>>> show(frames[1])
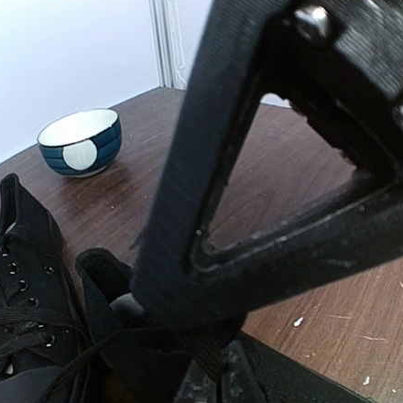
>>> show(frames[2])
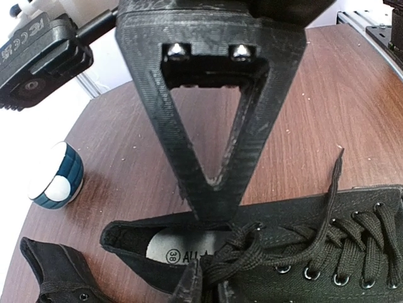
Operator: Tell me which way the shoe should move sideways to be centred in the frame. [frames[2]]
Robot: left
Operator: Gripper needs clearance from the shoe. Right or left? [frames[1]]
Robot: right
